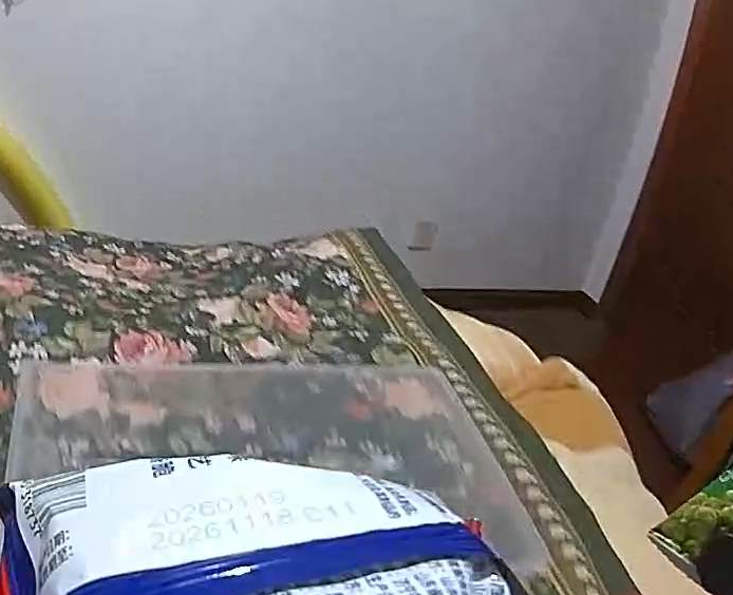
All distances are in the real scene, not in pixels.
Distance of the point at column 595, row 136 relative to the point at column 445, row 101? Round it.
67 centimeters
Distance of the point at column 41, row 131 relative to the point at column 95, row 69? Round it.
18 centimeters
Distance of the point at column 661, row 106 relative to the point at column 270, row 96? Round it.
142 centimeters
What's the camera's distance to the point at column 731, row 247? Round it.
188 centimeters
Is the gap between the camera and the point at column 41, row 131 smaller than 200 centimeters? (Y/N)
Y
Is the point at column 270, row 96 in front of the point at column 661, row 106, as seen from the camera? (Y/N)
Y
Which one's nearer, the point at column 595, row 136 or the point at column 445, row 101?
the point at column 445, row 101
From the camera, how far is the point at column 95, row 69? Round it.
125 centimeters
